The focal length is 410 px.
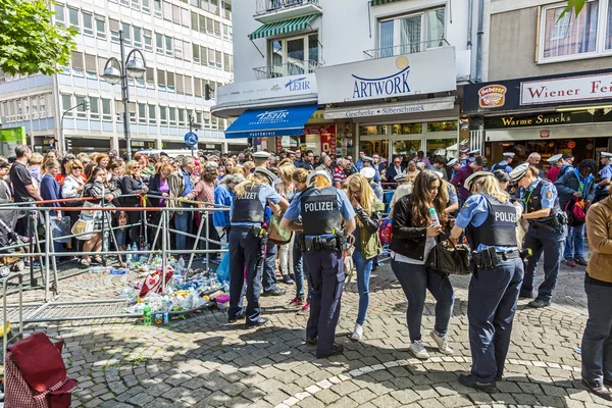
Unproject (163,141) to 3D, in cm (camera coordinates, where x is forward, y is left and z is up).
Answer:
(4422, 1553, 684)

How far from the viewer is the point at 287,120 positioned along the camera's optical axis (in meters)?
14.6

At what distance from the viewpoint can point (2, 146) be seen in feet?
64.0

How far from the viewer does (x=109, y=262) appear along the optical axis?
758 cm

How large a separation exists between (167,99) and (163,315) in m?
42.5

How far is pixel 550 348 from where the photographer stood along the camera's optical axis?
423cm

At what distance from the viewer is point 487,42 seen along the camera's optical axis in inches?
480

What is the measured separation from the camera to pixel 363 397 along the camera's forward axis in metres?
3.41

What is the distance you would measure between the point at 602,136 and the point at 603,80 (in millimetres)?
1600

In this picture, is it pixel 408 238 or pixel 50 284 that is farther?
pixel 50 284

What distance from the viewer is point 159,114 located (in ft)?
140

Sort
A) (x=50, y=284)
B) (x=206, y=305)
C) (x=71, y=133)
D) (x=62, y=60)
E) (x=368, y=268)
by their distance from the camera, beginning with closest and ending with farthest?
(x=368, y=268), (x=206, y=305), (x=50, y=284), (x=62, y=60), (x=71, y=133)

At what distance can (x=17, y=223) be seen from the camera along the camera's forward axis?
309 inches

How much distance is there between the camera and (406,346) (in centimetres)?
431

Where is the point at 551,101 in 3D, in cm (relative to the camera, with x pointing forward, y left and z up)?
(1047, -634, 265)

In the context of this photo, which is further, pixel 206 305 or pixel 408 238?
pixel 206 305

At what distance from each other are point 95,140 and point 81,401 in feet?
131

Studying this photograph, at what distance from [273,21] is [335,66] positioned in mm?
4595

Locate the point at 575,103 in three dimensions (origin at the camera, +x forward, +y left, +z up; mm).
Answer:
(10242, -6819, 2539)

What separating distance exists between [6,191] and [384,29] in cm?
1234

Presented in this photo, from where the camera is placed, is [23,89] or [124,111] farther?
[23,89]

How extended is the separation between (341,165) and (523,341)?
6.62 metres

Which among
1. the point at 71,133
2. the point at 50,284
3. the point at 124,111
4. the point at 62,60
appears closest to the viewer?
the point at 50,284
